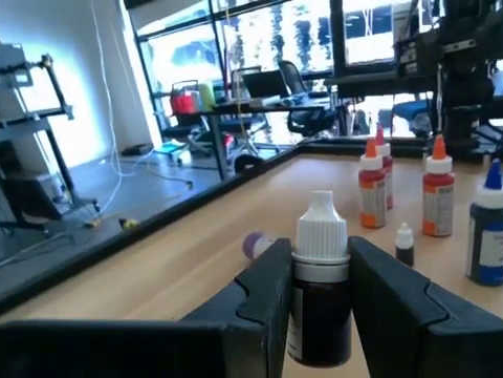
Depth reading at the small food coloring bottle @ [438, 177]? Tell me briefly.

Roughly 0.389 m from the viewpoint.

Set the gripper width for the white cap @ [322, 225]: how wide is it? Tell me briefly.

Best guess: 0.014 m.

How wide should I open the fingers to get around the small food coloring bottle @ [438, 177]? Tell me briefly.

About 0.032 m, judging by the image.

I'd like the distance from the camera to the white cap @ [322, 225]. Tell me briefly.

0.095 m or so.

